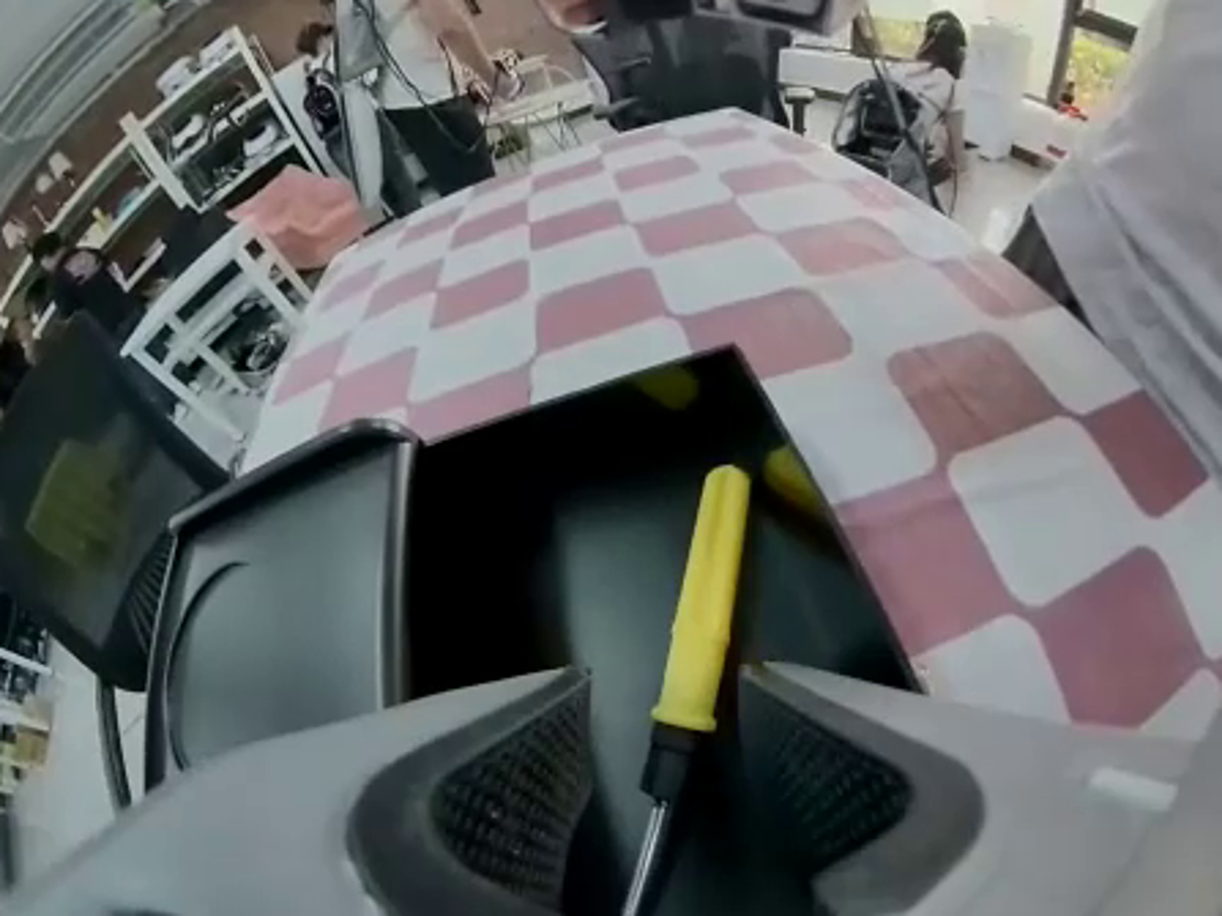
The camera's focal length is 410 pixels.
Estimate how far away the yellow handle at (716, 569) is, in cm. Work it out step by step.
Physical size: about 9.2 cm
Edge pixels: (682, 725), (738, 472)
Size in pixels = sqrt((738 - 682)^2 + (725 - 472)^2) = 259 px
Depth = focal length * physical size / size in pixels = 410 * 9.2 / 259 = 14.6 cm
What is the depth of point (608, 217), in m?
0.338
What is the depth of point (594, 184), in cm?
39.0
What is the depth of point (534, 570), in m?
0.173
